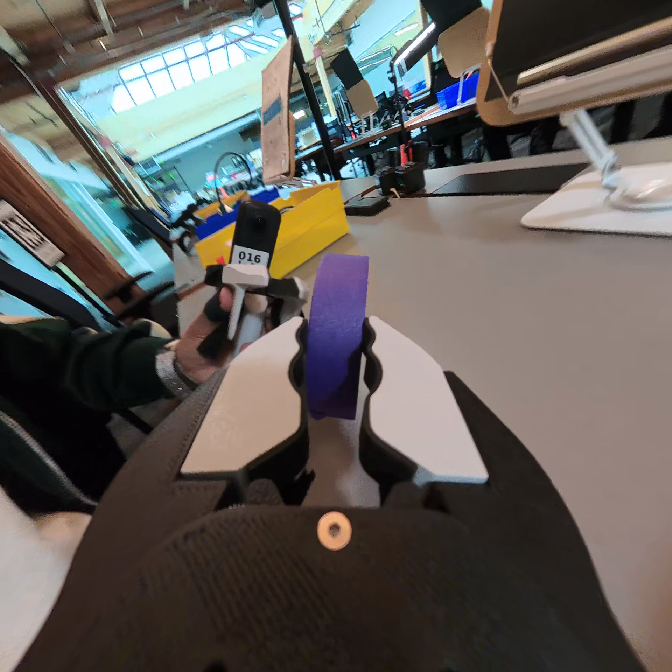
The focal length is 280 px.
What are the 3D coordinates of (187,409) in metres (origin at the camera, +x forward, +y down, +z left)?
(0.079, 0.020, 0.041)

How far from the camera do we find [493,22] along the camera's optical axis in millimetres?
315

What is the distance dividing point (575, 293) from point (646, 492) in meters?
0.173

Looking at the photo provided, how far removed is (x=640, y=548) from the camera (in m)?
0.126

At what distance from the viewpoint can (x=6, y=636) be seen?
0.160 m

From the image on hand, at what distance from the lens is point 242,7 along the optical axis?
465.1cm

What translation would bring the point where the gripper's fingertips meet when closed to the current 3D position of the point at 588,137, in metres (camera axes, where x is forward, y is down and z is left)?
(0.180, -0.223, -0.292)

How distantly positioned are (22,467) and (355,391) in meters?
0.271

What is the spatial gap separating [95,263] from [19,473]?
1.763 m

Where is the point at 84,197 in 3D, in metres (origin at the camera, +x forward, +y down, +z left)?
(4.972, -2.447, 4.429)

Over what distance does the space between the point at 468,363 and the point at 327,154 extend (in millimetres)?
1678

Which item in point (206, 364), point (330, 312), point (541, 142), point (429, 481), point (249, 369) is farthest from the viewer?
point (541, 142)

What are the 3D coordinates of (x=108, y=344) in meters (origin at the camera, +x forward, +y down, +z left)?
(0.336, 0.011, 0.271)

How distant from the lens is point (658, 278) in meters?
0.231

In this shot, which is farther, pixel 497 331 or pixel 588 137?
pixel 588 137

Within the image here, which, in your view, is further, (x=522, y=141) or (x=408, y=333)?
(x=522, y=141)

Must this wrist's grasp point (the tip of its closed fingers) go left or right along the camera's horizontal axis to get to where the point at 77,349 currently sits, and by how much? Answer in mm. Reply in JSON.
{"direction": "left", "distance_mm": 300}

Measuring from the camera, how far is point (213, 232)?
33.78 inches

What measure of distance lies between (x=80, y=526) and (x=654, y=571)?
359mm

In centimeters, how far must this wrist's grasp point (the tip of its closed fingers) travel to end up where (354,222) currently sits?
58.7

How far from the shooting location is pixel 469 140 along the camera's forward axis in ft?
8.341

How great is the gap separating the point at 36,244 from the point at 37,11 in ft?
16.233

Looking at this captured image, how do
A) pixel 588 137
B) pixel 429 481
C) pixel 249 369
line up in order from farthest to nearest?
pixel 588 137
pixel 249 369
pixel 429 481

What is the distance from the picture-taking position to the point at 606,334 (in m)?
0.212

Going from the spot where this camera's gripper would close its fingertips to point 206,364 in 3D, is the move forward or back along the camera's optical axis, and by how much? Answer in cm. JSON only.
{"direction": "forward", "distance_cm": 14.1}

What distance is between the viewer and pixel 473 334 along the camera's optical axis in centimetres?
26.1
